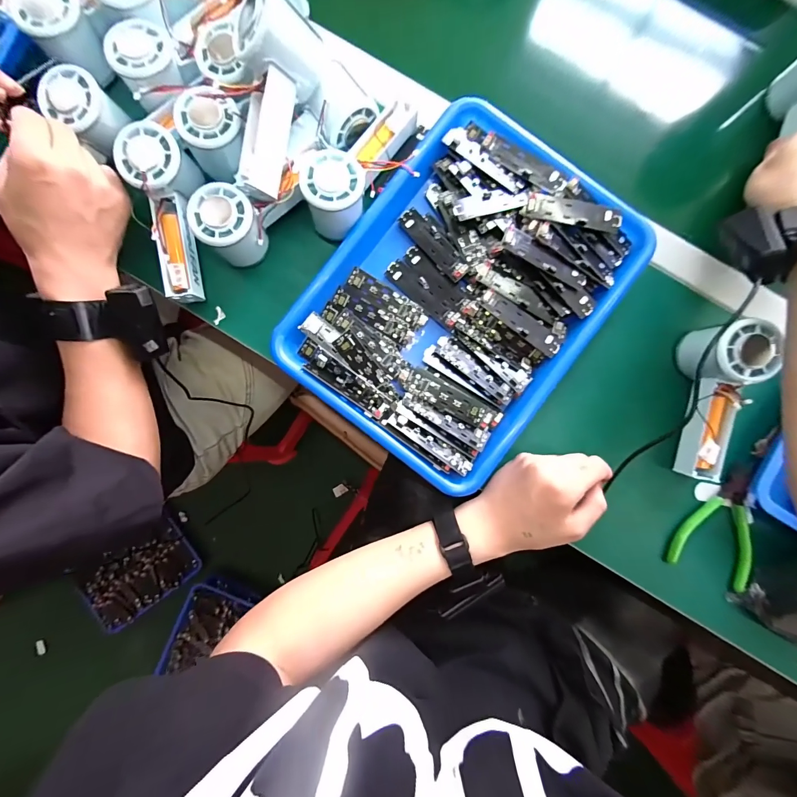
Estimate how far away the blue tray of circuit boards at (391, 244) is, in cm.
35.5
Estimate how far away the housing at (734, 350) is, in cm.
33.8
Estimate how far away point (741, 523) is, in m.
0.351
